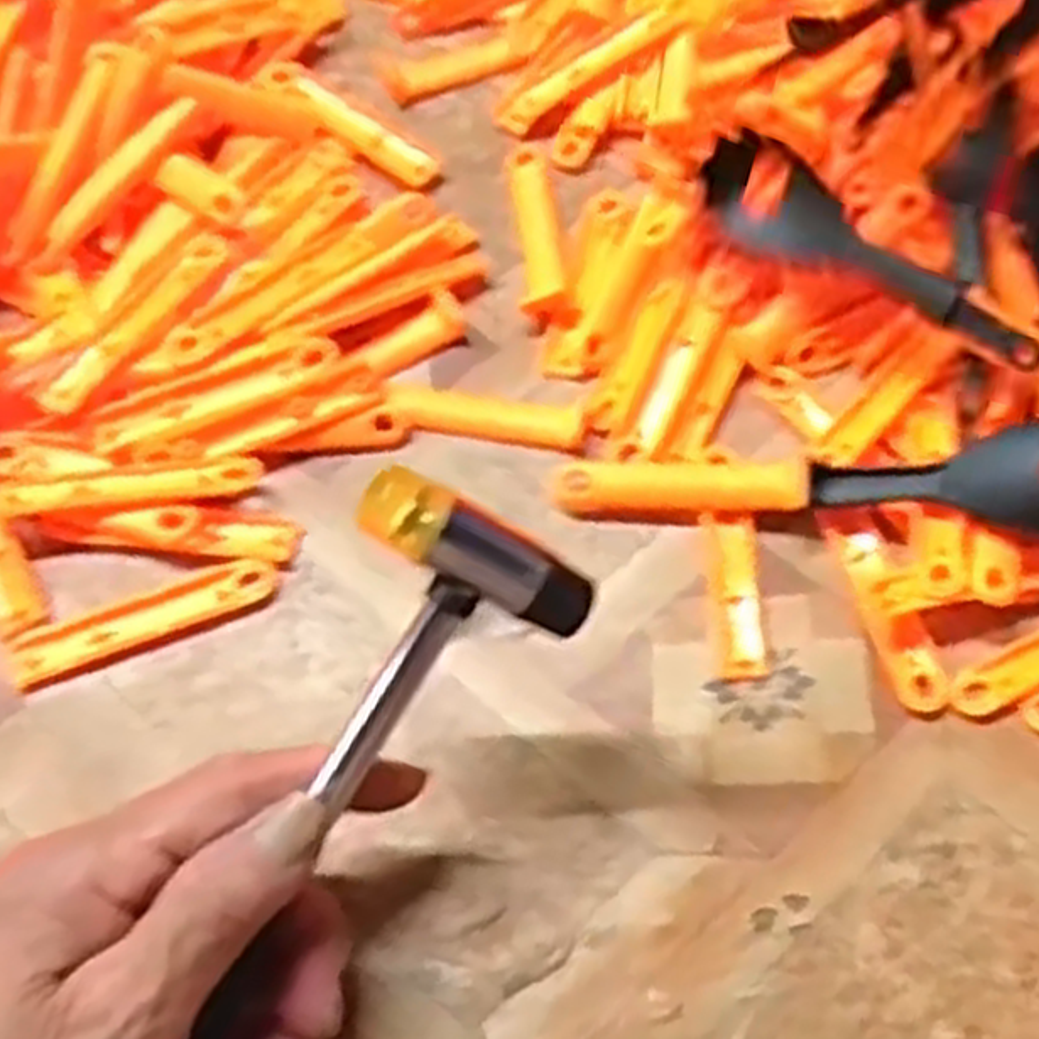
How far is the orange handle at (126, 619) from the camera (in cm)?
38.4
